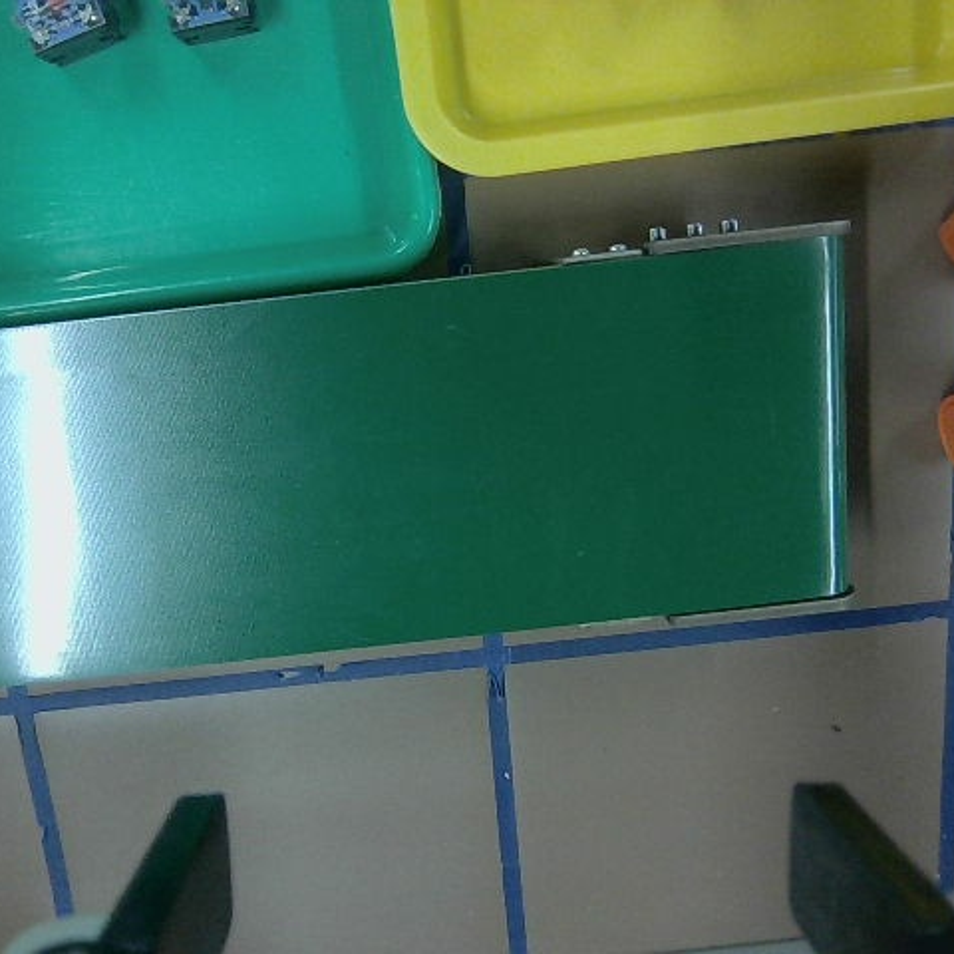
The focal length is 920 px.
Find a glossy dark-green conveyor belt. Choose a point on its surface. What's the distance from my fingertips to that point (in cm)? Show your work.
Where the fingertips would meet: at (503, 810), depth ≈ 16.0 cm
Glossy dark-green conveyor belt: at (535, 448), depth ≈ 37.6 cm
Ahead = object depth − fingertip depth = 37.6 − 16.0 = 21.6 cm
Right of the fingertips ≈ 2.9 cm
Down from the fingertips ≈ -6.9 cm
Total distance = √(ahead² + right² + down²) = √(21.6² + 2.9² + (-6.9)²) = 22.9 cm
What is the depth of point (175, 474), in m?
0.377
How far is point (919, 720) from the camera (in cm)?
48.6
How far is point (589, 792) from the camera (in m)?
0.493
